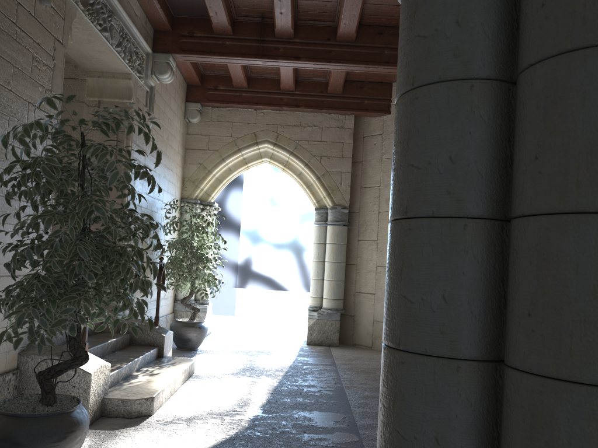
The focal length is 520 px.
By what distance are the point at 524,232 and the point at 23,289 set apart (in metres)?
1.83

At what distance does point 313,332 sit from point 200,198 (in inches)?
88.7

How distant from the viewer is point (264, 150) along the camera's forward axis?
22.0 ft

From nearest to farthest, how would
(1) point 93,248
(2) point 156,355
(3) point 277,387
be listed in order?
(1) point 93,248 < (3) point 277,387 < (2) point 156,355

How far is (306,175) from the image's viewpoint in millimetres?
6671

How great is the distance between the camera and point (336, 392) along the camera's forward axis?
160 inches

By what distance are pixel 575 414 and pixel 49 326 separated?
1.88 m

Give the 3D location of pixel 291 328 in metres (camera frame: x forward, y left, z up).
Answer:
(8.07, 0.11, -1.26)

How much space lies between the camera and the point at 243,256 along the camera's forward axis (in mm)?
8388

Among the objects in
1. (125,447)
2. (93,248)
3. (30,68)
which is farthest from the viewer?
(30,68)

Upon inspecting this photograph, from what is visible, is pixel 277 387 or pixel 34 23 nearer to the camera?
pixel 34 23

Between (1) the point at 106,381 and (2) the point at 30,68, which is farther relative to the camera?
(1) the point at 106,381

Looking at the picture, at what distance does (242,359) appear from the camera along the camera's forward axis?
5.23 metres

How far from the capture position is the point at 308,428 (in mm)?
3094

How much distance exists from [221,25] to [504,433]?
4.76 m

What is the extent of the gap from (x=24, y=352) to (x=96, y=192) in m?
1.09

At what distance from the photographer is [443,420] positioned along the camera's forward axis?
842 mm

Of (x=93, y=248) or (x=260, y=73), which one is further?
(x=260, y=73)

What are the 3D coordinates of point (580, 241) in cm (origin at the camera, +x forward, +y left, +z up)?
(71, -38, 1)

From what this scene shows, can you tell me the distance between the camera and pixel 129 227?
89.7 inches

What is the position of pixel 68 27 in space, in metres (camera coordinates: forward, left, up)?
(3.24, 1.45, 1.38)

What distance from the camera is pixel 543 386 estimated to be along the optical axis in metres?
0.73

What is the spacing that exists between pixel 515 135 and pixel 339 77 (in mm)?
5372
